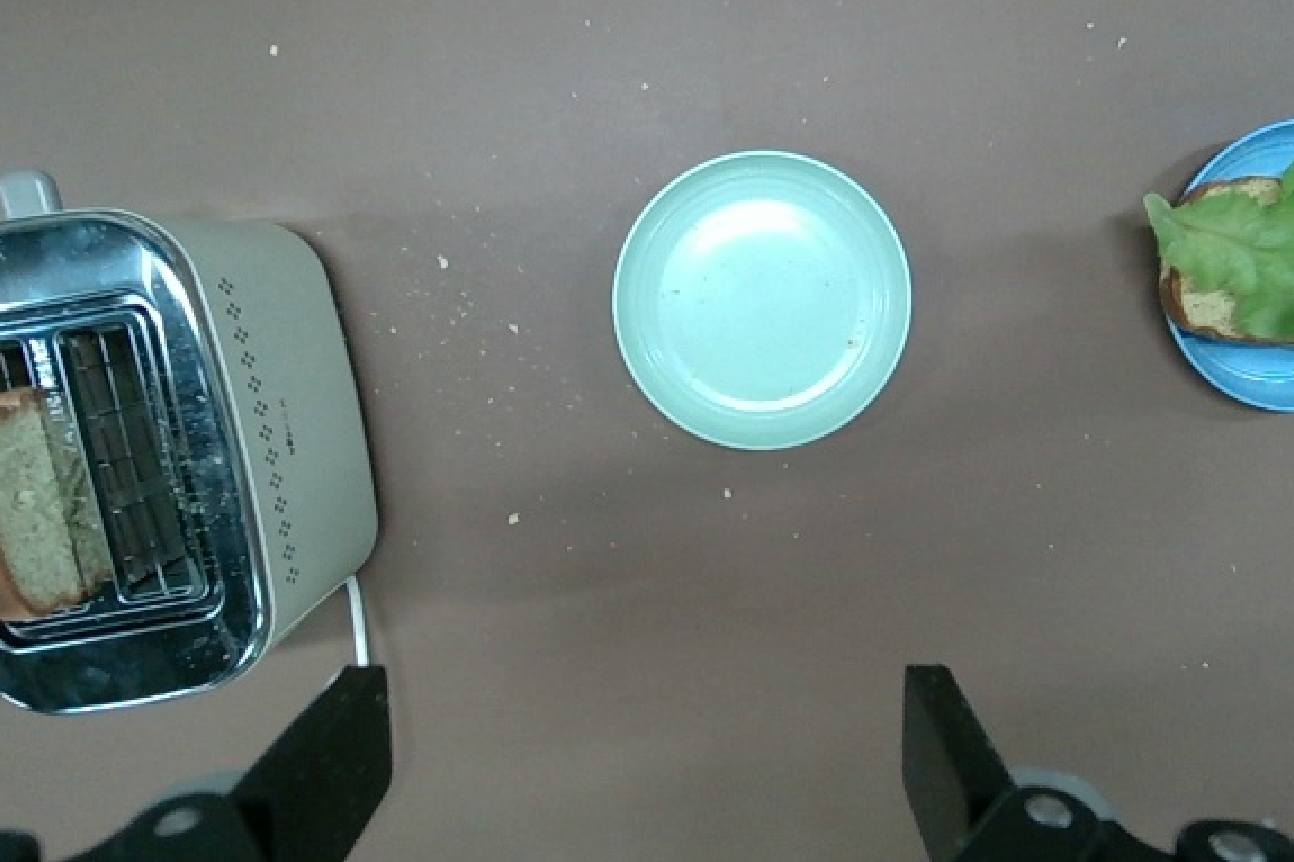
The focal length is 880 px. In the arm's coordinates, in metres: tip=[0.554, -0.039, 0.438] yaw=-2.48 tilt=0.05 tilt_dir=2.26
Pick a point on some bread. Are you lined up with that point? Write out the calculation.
Bread: pixel (46, 559)
Where the gripper would land: (689, 360)
Error right in the picture ≈ -0.298 m
Error up in the picture ≈ -0.058 m
Picture right, in the arm's axes = (cos(yaw), sin(yaw)) = (cos(-2.48), sin(-2.48)) = (-0.789, -0.614)
Picture up, in the arm's axes = (-sin(yaw), cos(yaw)) = (0.614, -0.789)
Move = error right * picture right + error up * picture up = -0.298 * (-0.789, -0.614) + (-0.058) * (0.614, -0.789) = (0.200, 0.229) m
Goal = tip + move = (0.554, -0.039) + (0.200, 0.229) = (0.754, 0.190) m
Length of the move = sqrt(0.200^2 + 0.229^2) = 0.304 m
Lined up (within 0.02 m)? 0.304 >= 0.02, so no
